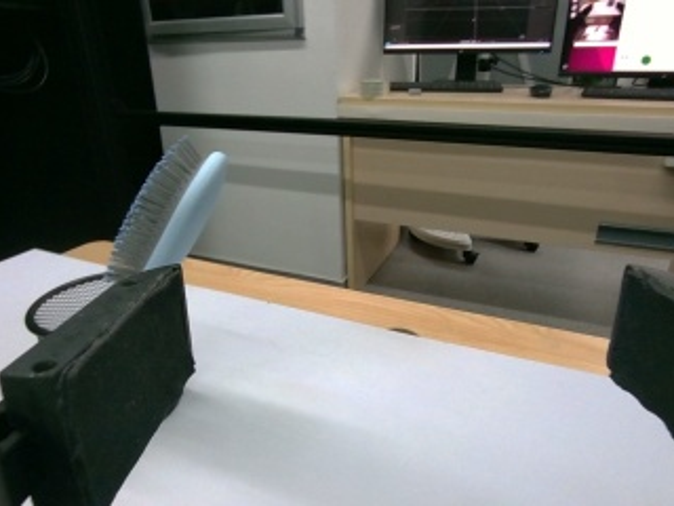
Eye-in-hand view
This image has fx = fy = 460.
Distance from camera: which is greater, pixel (108, 249) or pixel (95, 55)?
Answer: pixel (95, 55)
I need to know which of pixel (474, 268) and pixel (401, 89) is farther from the camera.
Answer: pixel (474, 268)
What depth would a depth sensor at the camera report for pixel (546, 380)? Use mm. Just the number.
Answer: 379
Could you check which is nearer to the camera, pixel (424, 414) or pixel (131, 422)?
Answer: pixel (131, 422)
Please compute the straight-line distance between pixel (131, 422) and pixel (401, 89). Use mm. Just the number.
Answer: 1580
